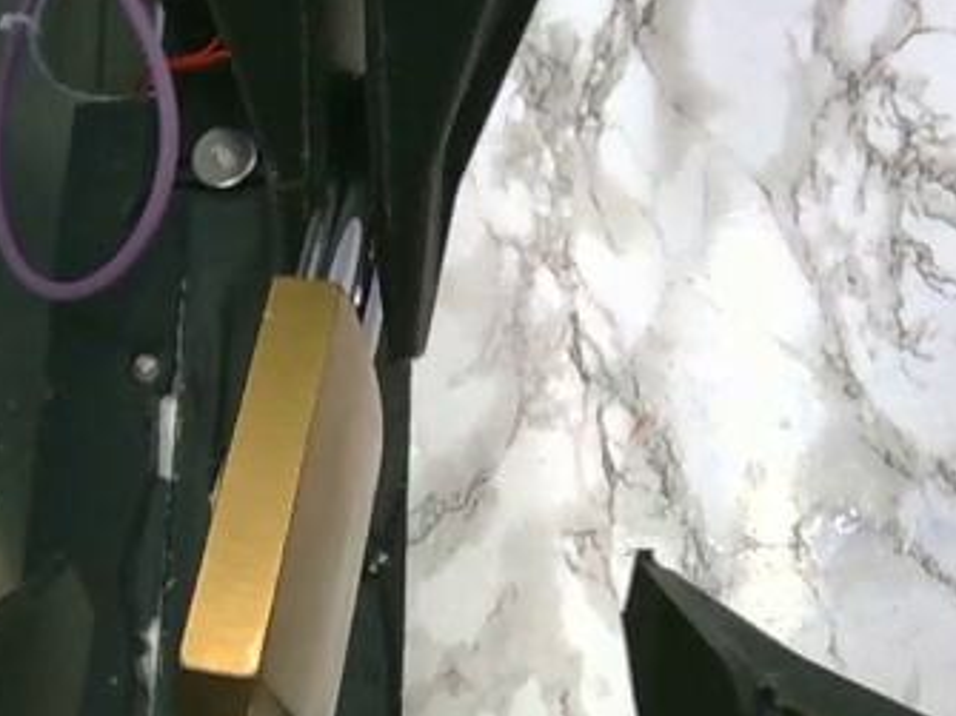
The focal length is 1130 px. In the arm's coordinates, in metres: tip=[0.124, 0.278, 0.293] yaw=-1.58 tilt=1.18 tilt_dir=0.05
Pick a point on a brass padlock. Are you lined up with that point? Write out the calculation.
Brass padlock: at (266, 631)
Spot straight below the gripper: (352, 599)
Gap right in the image ≈ -0.002 m
Gap up in the image ≈ -0.009 m
Image right, in the arm's axes = (cos(yaw), sin(yaw)) = (cos(-1.58), sin(-1.58)) = (-0.009, -1.000)
Image up, in the arm's axes = (-sin(yaw), cos(yaw)) = (1.000, -0.009)
Move = gap right × image right + gap up × image up = -0.002 × (-0.009, -1.000) + (-0.009) × (1.000, -0.009) = (-0.009, 0.002) m
Target = tip + move = (0.124, 0.278) + (-0.009, 0.002) = (0.115, 0.280) m
Length of the move = √((-0.009)² + 0.002²) = 0.009 m
Lined up (within 0.02 m)? 0.009 < 0.02, so yes
